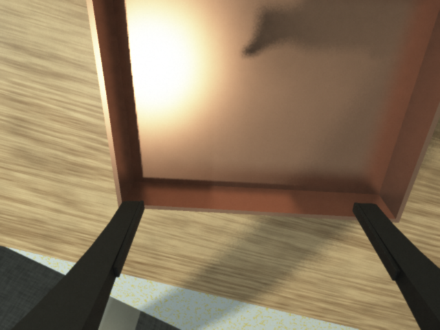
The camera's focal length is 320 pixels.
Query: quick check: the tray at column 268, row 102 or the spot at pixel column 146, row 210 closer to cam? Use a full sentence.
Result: Weighing the tray at column 268, row 102 against the spot at pixel column 146, row 210 for camera distance, the nearer is the tray at column 268, row 102.
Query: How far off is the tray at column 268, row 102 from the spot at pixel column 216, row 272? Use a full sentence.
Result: The Euclidean distance from the spot at pixel column 216, row 272 to the tray at column 268, row 102 measures 217 mm.
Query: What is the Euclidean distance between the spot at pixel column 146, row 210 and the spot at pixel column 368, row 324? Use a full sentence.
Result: The 3D distance between the spot at pixel column 146, row 210 and the spot at pixel column 368, row 324 comes to 326 mm.
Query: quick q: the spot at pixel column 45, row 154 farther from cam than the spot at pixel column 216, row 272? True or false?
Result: False.
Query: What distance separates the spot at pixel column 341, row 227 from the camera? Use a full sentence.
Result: From the viewpoint of this photo, the spot at pixel column 341, row 227 is 339 mm away.
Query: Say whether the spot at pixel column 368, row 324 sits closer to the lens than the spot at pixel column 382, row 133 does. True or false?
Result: False.
